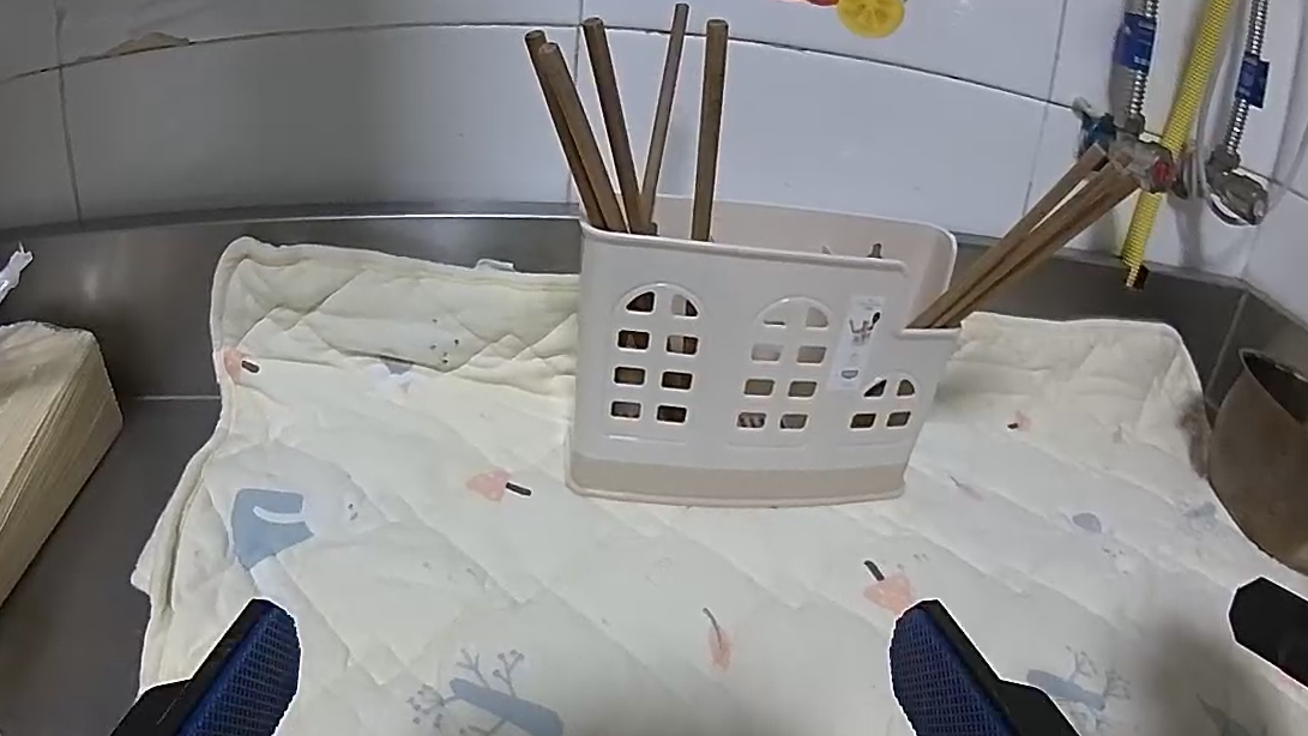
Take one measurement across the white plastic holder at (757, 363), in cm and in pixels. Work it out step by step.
Actual span ≈ 15.5 cm
Opposite edges: (756, 505), (775, 208)
Span in pixels = √((775 − 756)² + (505 − 208)²) = 298 px
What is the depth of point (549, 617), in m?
0.309
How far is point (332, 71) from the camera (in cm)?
37.8
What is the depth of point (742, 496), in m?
0.380
